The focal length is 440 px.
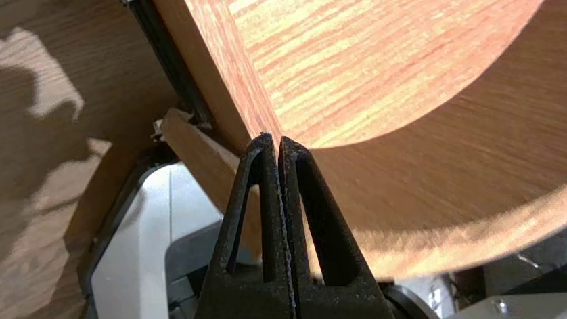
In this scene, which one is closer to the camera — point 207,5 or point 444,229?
point 207,5

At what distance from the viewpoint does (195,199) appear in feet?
1.63

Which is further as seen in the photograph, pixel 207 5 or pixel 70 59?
pixel 70 59

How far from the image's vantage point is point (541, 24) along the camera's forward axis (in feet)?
0.91

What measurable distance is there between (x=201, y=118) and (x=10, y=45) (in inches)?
21.41

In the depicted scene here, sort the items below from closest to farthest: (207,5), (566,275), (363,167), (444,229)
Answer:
(207,5)
(444,229)
(363,167)
(566,275)

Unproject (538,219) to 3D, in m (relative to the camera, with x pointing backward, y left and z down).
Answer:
(-0.187, -0.102, 0.024)

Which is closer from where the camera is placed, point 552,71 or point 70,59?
point 552,71

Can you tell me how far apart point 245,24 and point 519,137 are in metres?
0.14

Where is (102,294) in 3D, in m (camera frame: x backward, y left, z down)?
(-0.494, 0.210, 0.157)

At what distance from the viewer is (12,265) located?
0.67m

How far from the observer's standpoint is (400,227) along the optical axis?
0.585 ft

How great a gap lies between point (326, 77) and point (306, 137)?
0.03 metres

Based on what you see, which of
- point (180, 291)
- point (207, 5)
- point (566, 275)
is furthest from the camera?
point (180, 291)

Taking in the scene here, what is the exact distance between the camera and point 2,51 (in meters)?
0.58

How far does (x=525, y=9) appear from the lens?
0.919 ft

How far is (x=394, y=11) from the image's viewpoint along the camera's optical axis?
0.24m

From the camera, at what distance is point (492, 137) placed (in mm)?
231

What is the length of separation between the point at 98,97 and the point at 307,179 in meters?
0.62

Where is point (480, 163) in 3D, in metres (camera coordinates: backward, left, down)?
(-0.215, -0.091, 0.002)

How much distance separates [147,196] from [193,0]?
14.78 inches

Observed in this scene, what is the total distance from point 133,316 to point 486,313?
1.233 feet

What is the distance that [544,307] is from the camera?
1.266 feet
